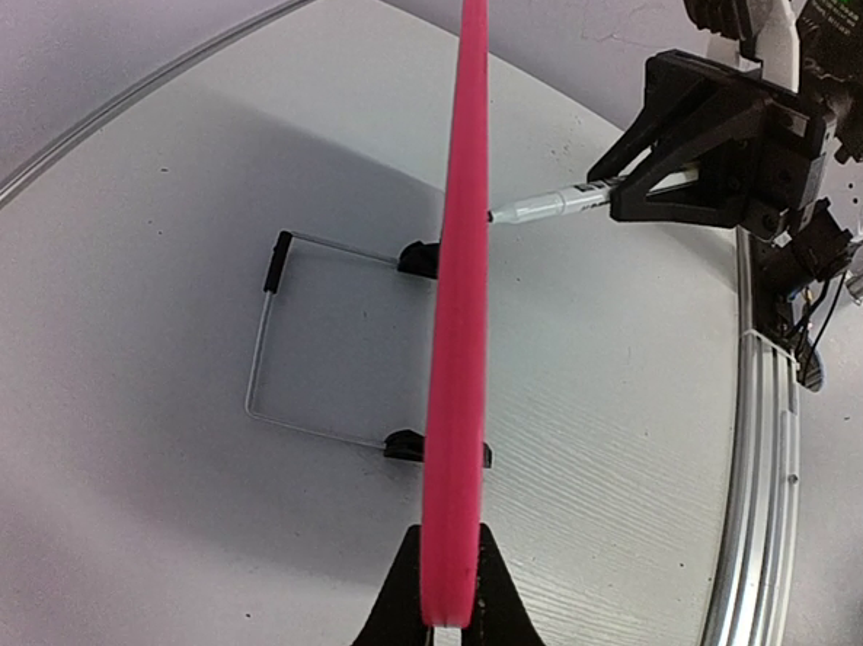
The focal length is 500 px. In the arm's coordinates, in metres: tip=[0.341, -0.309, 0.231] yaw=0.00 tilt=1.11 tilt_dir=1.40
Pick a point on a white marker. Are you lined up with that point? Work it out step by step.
White marker: at (574, 200)
Going straight down, the gripper lands at: (339, 579)
Offset right in the picture ≈ 0.049 m
Offset up in the picture ≈ 0.120 m
Picture right, in the arm's axes = (cos(yaw), sin(yaw)) = (cos(0.00), sin(0.00)) = (1.000, 0.000)
Picture up, in the arm's axes = (-sin(yaw), cos(yaw)) = (0.000, 1.000)
Move = offset right × picture right + offset up × picture up = 0.049 × (1.000, 0.000) + 0.120 × (0.000, 1.000) = (0.049, 0.120) m
Goal = tip + move = (0.341, -0.309) + (0.049, 0.120) = (0.390, -0.189) m
Distance to move = √(0.049² + 0.120²) = 0.130 m
Lined up (within 0.02 m)? 0.130 ≥ 0.02, so no
